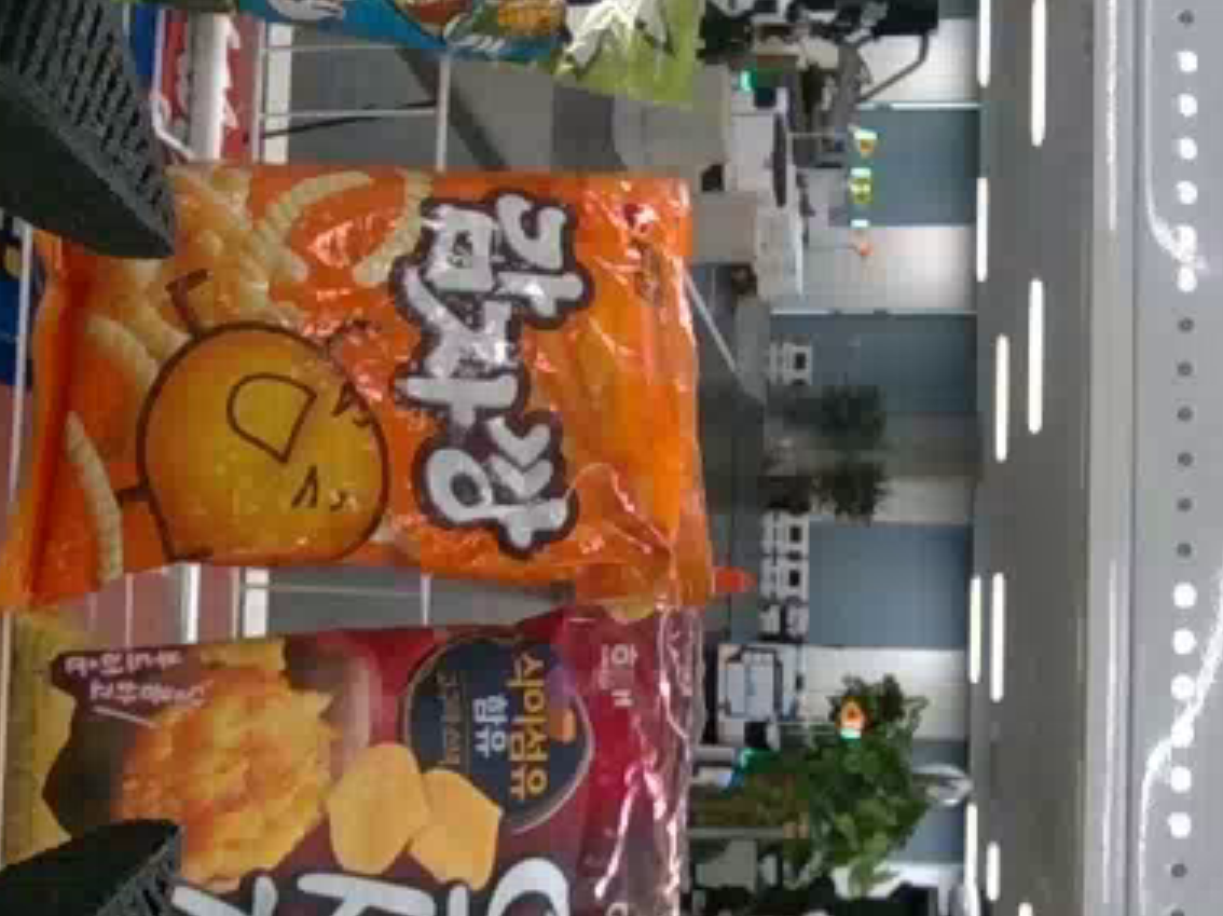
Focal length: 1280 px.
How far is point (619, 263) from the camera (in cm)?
45.3
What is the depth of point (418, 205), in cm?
42.5
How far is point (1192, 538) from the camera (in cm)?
44.5
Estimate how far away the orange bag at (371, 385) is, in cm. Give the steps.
Actual span ≈ 21.3 cm
Edges: (36, 387), (692, 384)
Span in the image = √((692 − 36)² + (387 − 384)²) = 656 px
Depth = focal length × actual span ÷ span in the image = 1280 × 21.3 ÷ 656 = 41.6 cm
